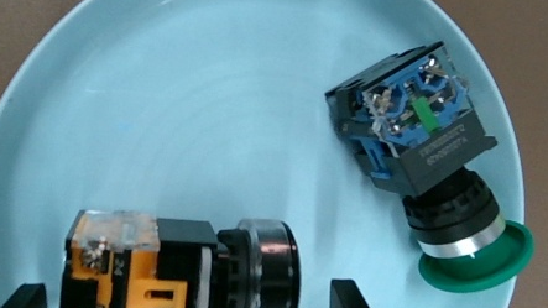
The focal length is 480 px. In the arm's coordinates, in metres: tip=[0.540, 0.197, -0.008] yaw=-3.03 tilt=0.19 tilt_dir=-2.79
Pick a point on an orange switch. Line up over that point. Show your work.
Orange switch: at (175, 285)
Going straight down, the gripper lands at: (191, 292)
Error right in the picture ~ -0.007 m
Error up in the picture ~ 0.016 m
Picture right, in the arm's axes = (cos(yaw), sin(yaw)) = (cos(-3.03), sin(-3.03)) = (-0.994, -0.111)
Picture up, in the arm's axes = (-sin(yaw), cos(yaw)) = (0.111, -0.994)
Move = error right * picture right + error up * picture up = -0.007 * (-0.994, -0.111) + 0.016 * (0.111, -0.994) = (0.009, -0.015) m
Target = tip + move = (0.540, 0.197) + (0.009, -0.015) = (0.549, 0.182) m
Distance to move = sqrt(0.009**2 + (-0.015)**2) = 0.017 m
Lined up before moving (within 0.02 m)? 0.017 < 0.02, so yes
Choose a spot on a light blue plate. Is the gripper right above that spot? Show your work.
Light blue plate: at (192, 81)
Going straight down, the gripper lands at: (191, 292)
Error right in the picture ~ 0.003 m
Error up in the picture ~ 0.072 m
Picture right, in the arm's axes = (cos(yaw), sin(yaw)) = (cos(-3.03), sin(-3.03)) = (-0.994, -0.111)
Picture up, in the arm's axes = (-sin(yaw), cos(yaw)) = (0.111, -0.994)
Move = error right * picture right + error up * picture up = 0.003 * (-0.994, -0.111) + 0.072 * (0.111, -0.994) = (0.005, -0.072) m
Target = tip + move = (0.540, 0.197) + (0.005, -0.072) = (0.545, 0.125) m
Distance to move = sqrt(0.005**2 + (-0.072)**2) = 0.072 m
Lined up (within 0.02 m)? 0.072 >= 0.02, so no
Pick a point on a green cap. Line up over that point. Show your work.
Green cap: at (478, 265)
Going straight down, the gripper lands at: (191, 292)
Error right in the picture ~ 0.095 m
Error up in the picture ~ 0.009 m
Picture right, in the arm's axes = (cos(yaw), sin(yaw)) = (cos(-3.03), sin(-3.03)) = (-0.994, -0.111)
Picture up, in the arm's axes = (-sin(yaw), cos(yaw)) = (0.111, -0.994)
Move = error right * picture right + error up * picture up = 0.095 * (-0.994, -0.111) + 0.009 * (0.111, -0.994) = (-0.093, -0.019) m
Target = tip + move = (0.540, 0.197) + (-0.093, -0.019) = (0.447, 0.178) m
Distance to move = sqrt((-0.093)**2 + (-0.019)**2) = 0.095 m
Lined up before moving (within 0.02 m)? 0.095 >= 0.02, so no
